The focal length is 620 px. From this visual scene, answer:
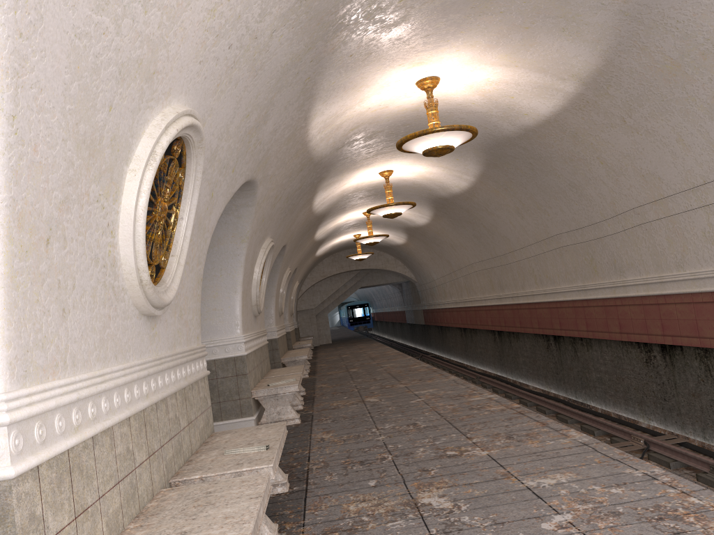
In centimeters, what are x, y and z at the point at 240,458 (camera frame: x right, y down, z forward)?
(-74, 122, 395)

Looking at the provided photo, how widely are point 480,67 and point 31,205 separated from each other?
242 inches

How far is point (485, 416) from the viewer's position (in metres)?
6.72

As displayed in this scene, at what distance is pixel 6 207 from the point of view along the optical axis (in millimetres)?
1965

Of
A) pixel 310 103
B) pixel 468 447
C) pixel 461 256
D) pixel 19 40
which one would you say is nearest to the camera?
pixel 19 40

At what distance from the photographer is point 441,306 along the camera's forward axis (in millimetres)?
23288

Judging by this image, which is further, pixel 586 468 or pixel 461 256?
pixel 461 256

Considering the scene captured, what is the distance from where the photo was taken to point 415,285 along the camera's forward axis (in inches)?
1133

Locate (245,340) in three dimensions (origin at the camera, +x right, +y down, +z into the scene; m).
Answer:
(-1.43, 0.94, 7.93)

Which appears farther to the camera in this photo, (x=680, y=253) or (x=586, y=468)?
(x=680, y=253)

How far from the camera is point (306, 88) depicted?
5.89 metres

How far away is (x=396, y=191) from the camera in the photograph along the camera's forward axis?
14555 millimetres

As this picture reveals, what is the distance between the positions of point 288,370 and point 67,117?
838 cm

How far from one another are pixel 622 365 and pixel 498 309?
20.1 ft

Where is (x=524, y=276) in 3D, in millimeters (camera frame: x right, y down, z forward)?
(3664, 190, 13511)

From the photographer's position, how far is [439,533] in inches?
140

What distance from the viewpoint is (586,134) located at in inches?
317

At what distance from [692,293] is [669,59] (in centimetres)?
309

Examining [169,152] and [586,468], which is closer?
[169,152]

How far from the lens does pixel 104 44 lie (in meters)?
2.43

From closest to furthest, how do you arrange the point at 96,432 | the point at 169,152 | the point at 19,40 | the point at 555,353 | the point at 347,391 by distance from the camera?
the point at 19,40 < the point at 96,432 < the point at 169,152 < the point at 347,391 < the point at 555,353

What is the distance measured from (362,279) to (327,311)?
2250mm

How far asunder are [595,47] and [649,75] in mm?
615
